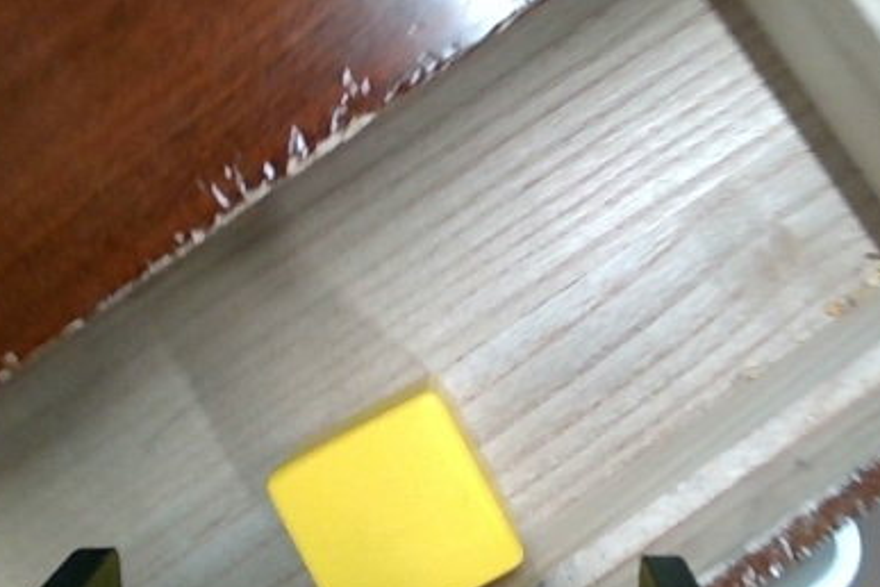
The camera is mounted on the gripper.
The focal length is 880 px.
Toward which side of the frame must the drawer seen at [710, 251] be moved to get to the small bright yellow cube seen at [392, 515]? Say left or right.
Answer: Left.
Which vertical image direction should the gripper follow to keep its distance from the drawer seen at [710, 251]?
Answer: Down.
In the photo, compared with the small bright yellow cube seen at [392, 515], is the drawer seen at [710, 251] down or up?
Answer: Up.
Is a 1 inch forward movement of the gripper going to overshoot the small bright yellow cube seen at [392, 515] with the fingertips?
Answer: No.
